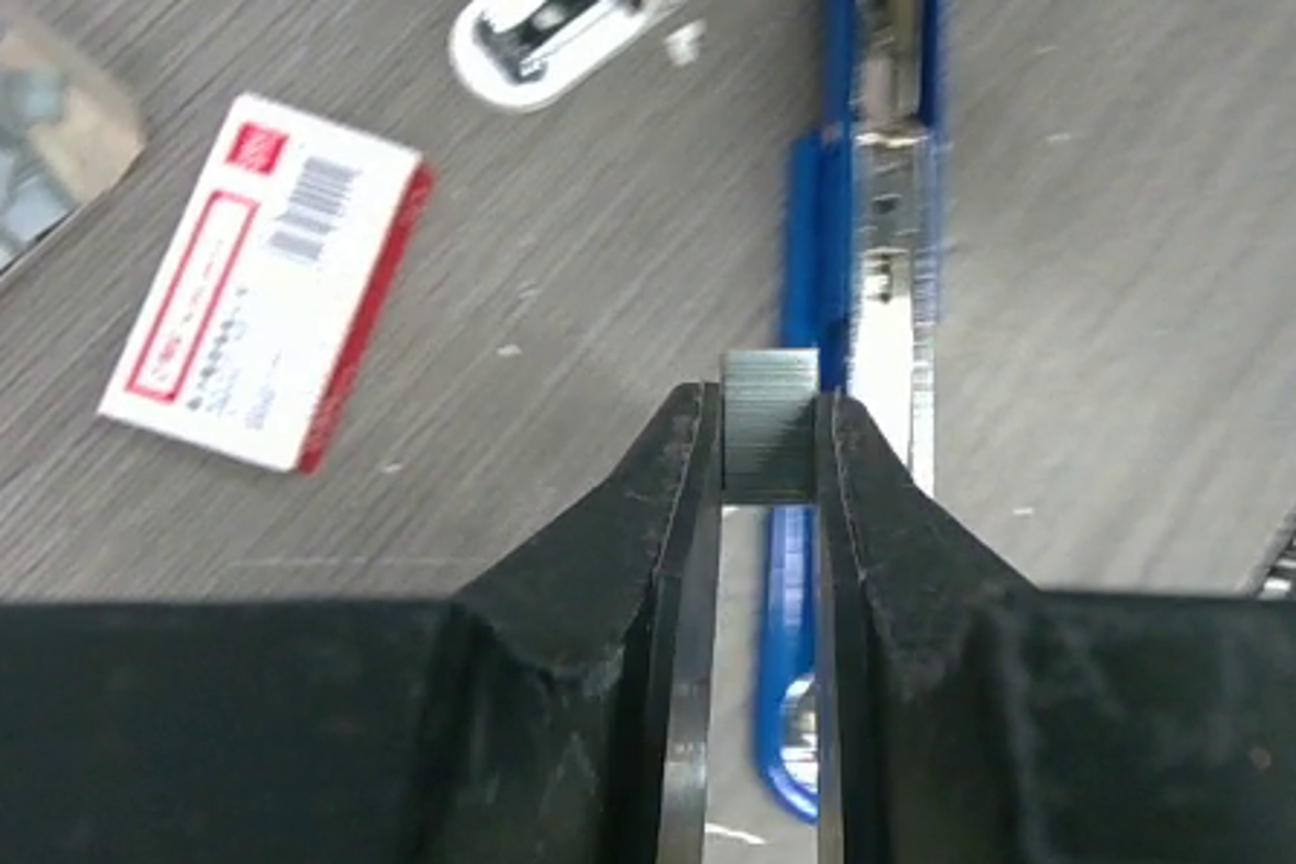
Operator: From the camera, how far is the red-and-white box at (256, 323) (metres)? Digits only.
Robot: 0.222
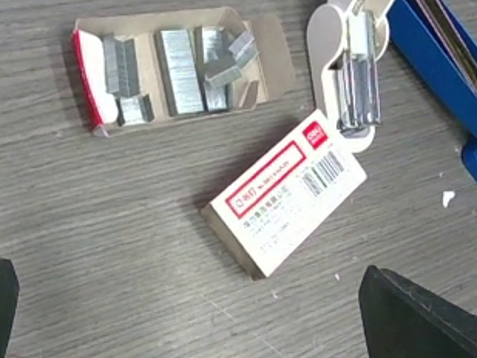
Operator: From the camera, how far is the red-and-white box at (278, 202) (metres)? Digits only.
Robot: 0.245
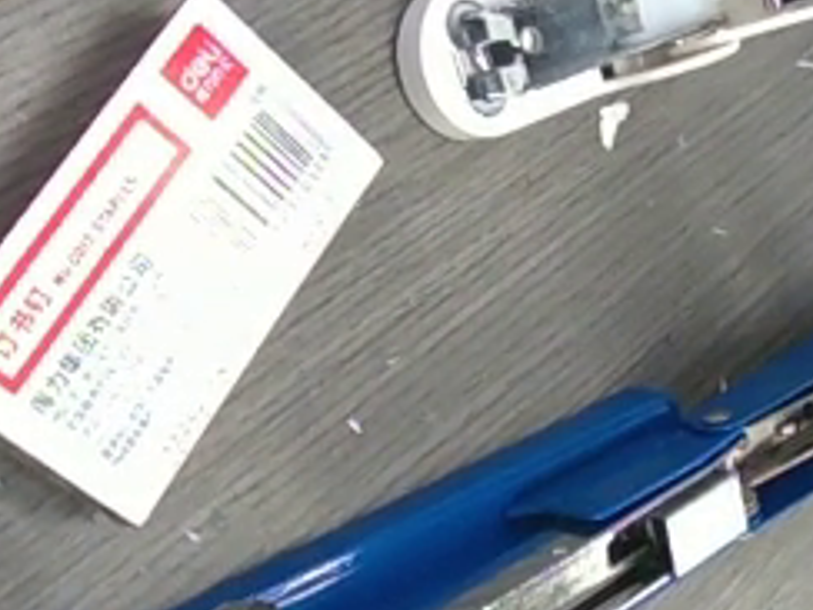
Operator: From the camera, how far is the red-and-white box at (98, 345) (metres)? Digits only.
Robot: 0.177
